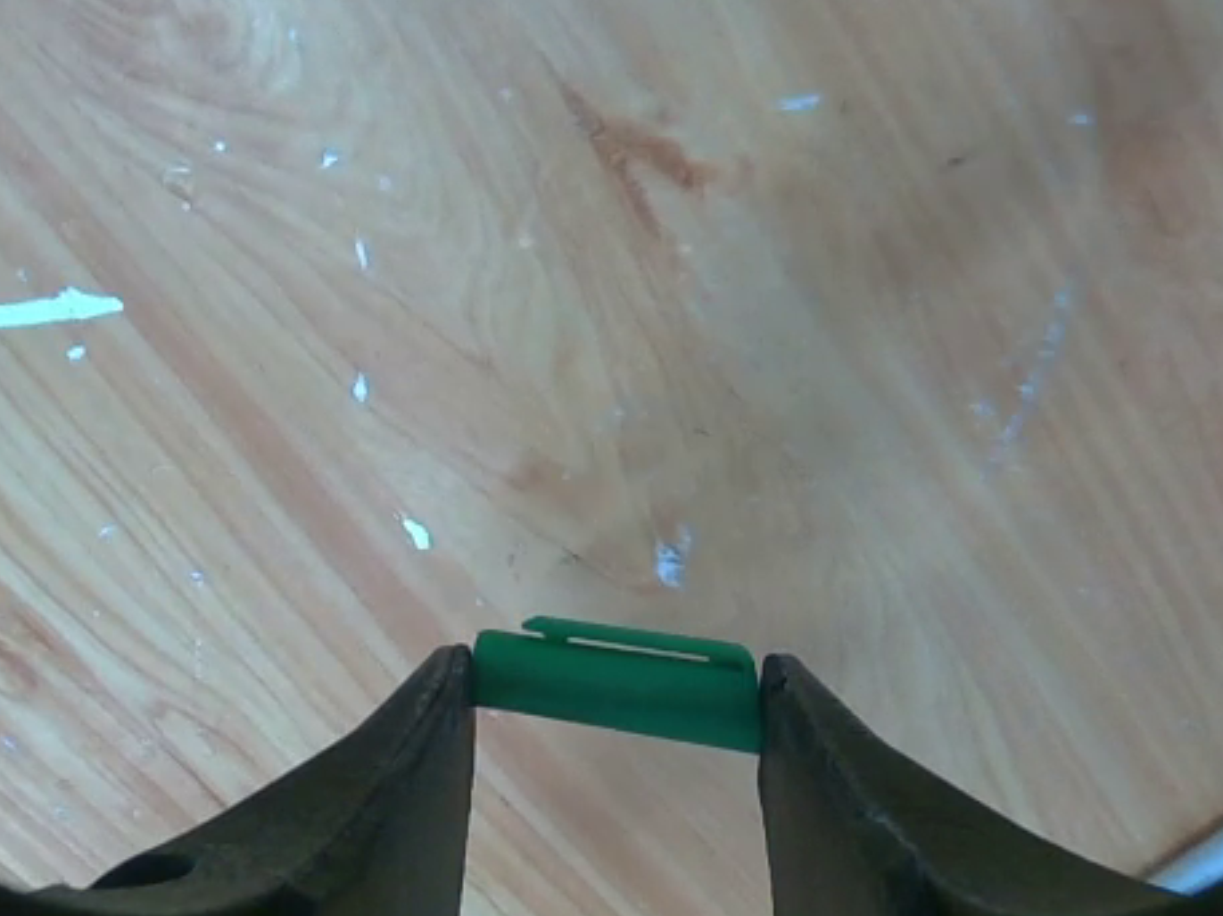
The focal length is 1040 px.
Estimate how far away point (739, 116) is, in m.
0.148
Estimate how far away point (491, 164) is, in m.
0.152
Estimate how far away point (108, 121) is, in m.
0.151
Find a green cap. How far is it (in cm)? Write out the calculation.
Location: (598, 676)
Edge pixels: (612, 728), (627, 630)
Apparent size = √((627 - 612)² + (728 - 630)²) = 99 px
True size ≈ 1.5 cm
Depth = focal length · true size / apparent size = 1040 · 1.5 / 99 = 15.8 cm
